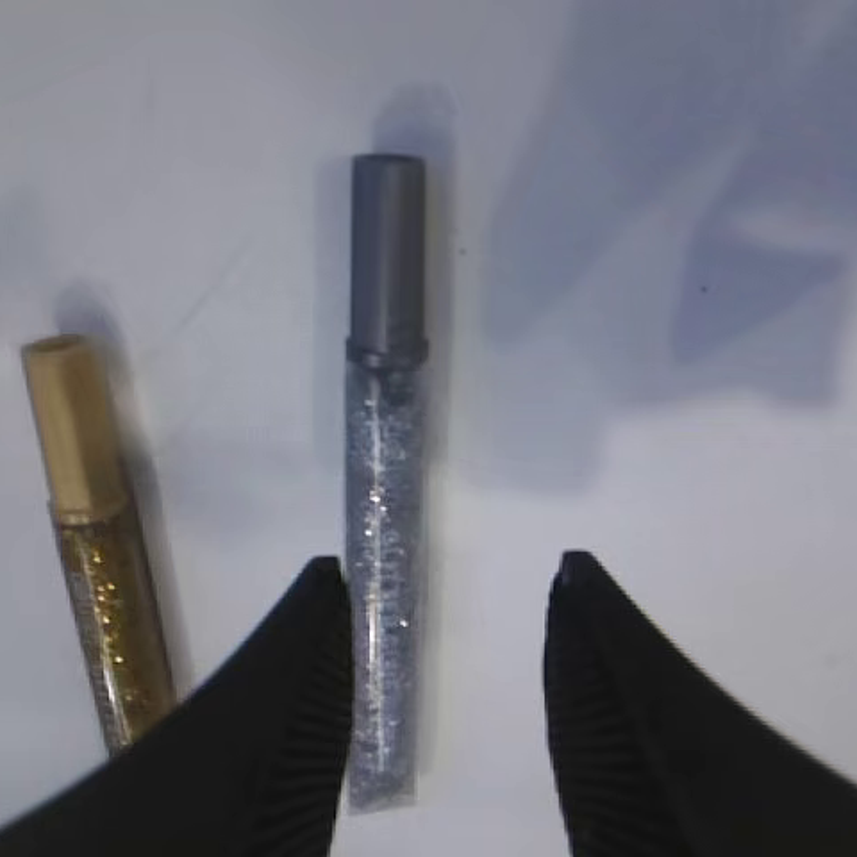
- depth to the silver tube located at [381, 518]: 158 mm
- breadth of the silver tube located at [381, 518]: 14 mm
